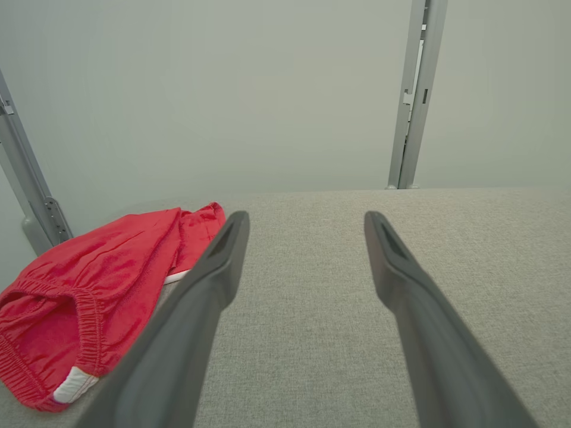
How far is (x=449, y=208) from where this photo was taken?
434mm

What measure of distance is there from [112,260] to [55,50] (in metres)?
0.658

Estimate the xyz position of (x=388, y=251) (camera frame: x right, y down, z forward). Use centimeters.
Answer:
(3.0, 1.1, 8.6)

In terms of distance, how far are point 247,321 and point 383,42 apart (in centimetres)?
66.8

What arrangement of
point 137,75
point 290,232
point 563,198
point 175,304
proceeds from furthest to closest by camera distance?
1. point 137,75
2. point 563,198
3. point 290,232
4. point 175,304

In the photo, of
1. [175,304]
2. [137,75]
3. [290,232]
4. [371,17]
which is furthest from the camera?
[137,75]

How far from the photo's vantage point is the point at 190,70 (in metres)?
0.672

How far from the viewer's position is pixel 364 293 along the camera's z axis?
292 mm

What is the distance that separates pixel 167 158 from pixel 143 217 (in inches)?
17.58

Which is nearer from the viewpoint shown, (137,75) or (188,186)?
(137,75)

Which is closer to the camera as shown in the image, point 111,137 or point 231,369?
point 231,369

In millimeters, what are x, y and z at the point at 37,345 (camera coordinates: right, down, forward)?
(-204, 108, 238)

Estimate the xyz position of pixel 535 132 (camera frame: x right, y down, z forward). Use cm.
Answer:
(66.6, -21.6, 73.1)

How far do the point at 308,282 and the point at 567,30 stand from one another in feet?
2.813

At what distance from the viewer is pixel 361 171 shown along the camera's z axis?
0.800m

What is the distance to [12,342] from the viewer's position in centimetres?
22.4

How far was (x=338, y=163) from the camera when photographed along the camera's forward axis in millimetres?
789

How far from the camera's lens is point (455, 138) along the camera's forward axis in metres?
0.748

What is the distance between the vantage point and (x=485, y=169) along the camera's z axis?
788 millimetres

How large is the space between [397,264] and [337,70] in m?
0.696

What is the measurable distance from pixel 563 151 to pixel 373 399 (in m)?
0.940

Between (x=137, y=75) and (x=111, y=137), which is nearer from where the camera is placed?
(x=137, y=75)

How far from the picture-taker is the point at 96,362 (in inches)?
8.74
